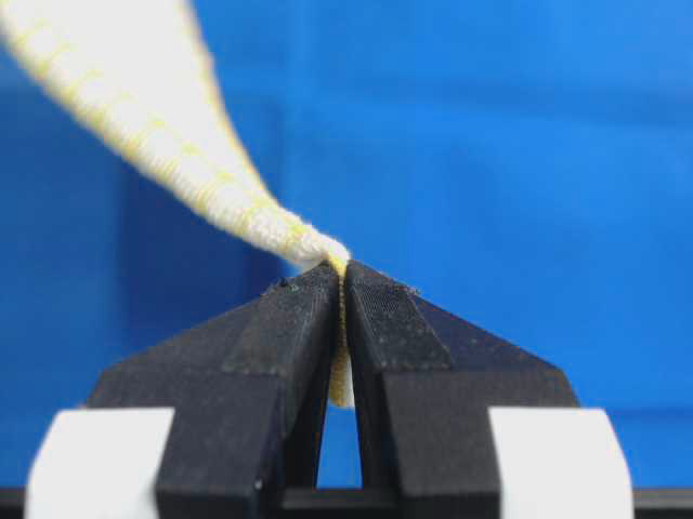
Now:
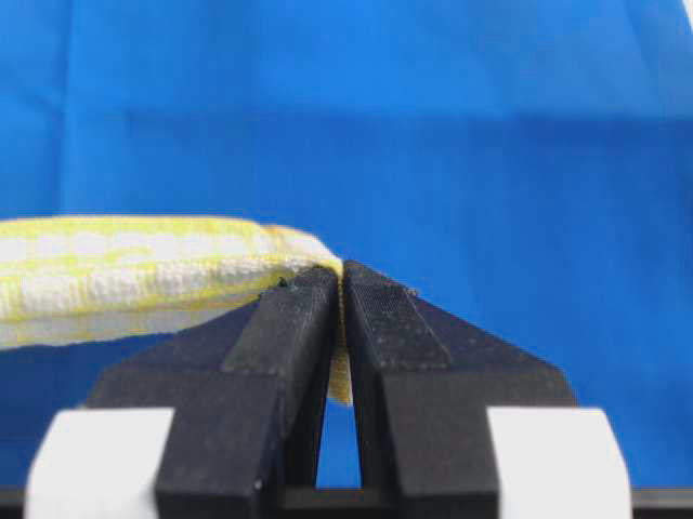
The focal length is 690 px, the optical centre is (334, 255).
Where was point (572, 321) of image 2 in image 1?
[649, 56]
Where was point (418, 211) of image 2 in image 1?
out of view
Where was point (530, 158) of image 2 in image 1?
out of view
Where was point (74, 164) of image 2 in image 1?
out of view
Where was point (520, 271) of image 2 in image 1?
[611, 19]
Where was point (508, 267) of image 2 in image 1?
[602, 16]
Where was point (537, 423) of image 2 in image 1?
on the gripper
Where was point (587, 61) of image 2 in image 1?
out of view
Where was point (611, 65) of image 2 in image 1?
out of view
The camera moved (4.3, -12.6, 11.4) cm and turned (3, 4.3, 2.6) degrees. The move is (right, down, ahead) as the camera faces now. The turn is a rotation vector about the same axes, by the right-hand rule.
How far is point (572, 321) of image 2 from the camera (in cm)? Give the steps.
Match in image 1: (649, 56)
Lens distortion: small
Corrected for the turn = (649, 56) rotated by (-3, -4.3, -2.6) degrees = (577, 88)
Parallax in y = 88 - 321 = -233 px
Pixels from centre = 88 - 255 = -167 px
Depth = (focal length * move down - pixels from centre * move ahead) / parallax = (690 * (-12.6) - (-167) * 11.4) / (-233) = (-8694 - (-1903.8)) / (-233) = -6790.2 / (-233) = 29.1 cm
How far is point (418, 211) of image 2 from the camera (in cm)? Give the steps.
Match in image 1: out of view, so can't triangulate
Depth ~ 29.4 cm
